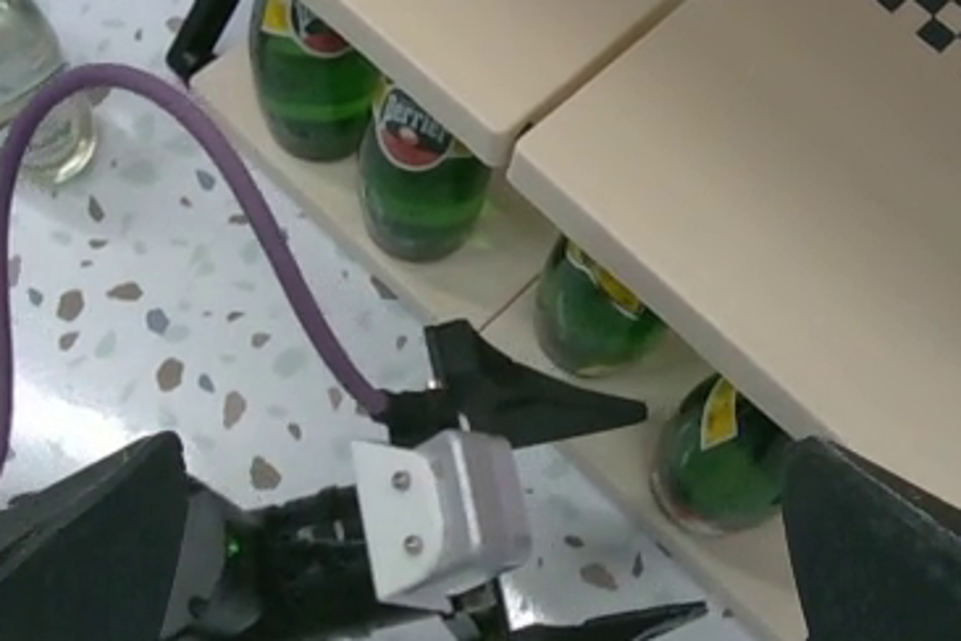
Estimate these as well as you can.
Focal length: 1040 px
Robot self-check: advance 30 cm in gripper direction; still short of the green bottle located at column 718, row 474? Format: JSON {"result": false}
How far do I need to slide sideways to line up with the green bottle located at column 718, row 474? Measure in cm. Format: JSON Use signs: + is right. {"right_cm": 9.9}
